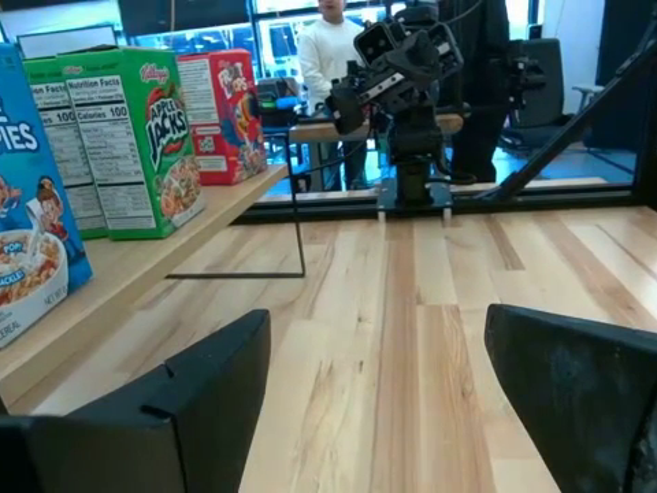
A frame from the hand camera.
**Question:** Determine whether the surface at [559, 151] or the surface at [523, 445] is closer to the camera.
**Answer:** surface at [523, 445]

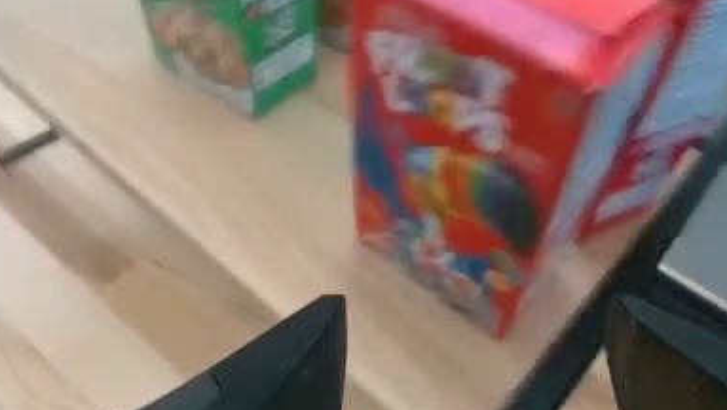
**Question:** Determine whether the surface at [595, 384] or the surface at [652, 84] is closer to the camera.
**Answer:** surface at [652, 84]

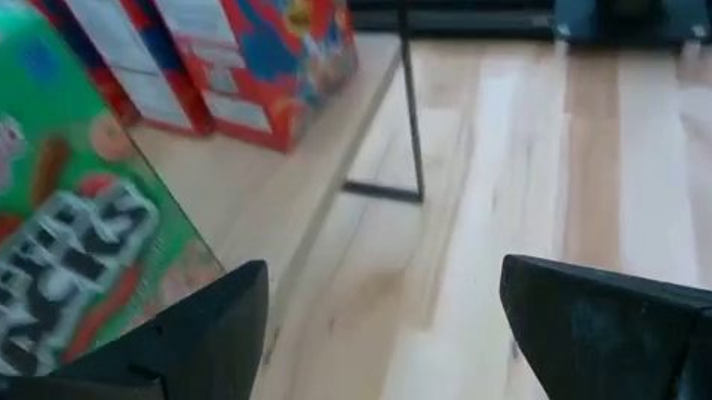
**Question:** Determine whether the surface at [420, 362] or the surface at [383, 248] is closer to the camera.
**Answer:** surface at [420, 362]

